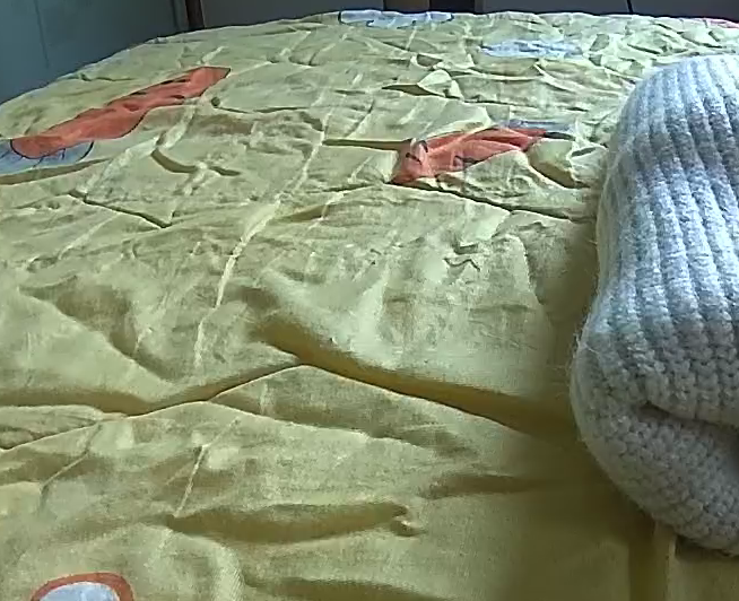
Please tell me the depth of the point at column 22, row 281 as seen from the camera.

In this image, the depth of the point at column 22, row 281 is roughly 32.3 cm.

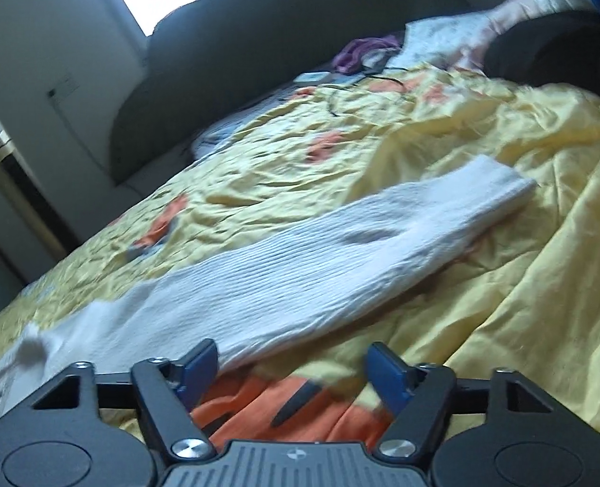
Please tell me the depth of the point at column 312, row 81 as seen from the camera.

In this image, the depth of the point at column 312, row 81 is roughly 107.8 cm.

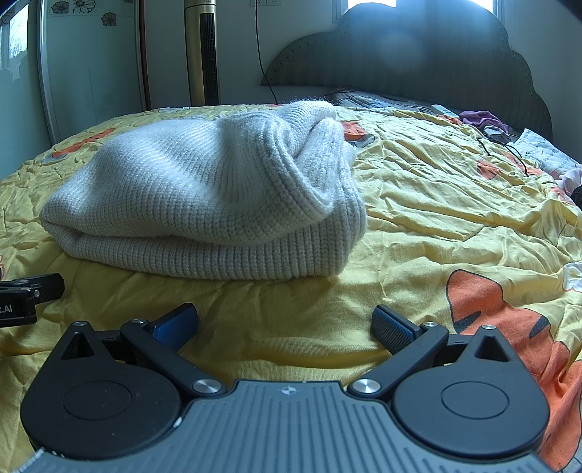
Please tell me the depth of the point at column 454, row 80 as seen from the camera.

In this image, the depth of the point at column 454, row 80 is roughly 116.6 cm.

